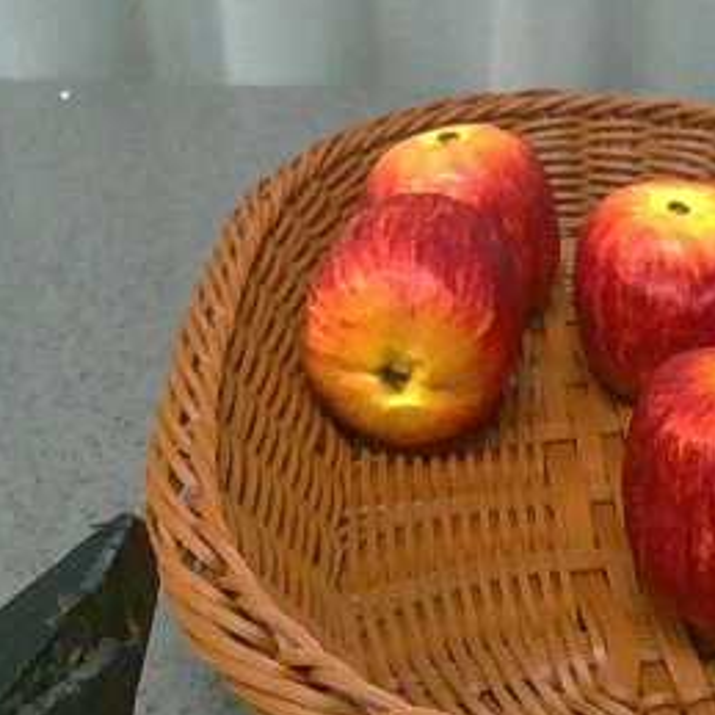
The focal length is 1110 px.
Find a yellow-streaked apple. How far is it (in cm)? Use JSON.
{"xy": [418, 291], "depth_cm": 30.7}
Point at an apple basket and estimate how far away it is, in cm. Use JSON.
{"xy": [434, 616], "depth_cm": 27.9}
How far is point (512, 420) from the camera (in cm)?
35.7
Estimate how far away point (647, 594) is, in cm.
28.8
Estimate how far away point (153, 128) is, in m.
0.611
